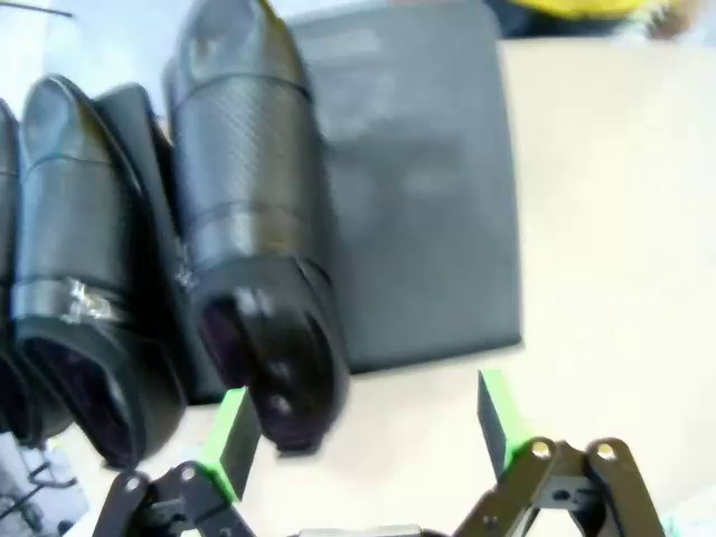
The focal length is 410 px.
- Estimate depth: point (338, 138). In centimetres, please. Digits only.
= 23.4
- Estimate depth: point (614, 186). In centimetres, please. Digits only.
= 32.3
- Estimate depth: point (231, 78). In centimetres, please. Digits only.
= 16.6
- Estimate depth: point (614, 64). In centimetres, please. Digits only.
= 30.8
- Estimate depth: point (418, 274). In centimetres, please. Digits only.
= 26.5
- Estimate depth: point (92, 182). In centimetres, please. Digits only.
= 20.2
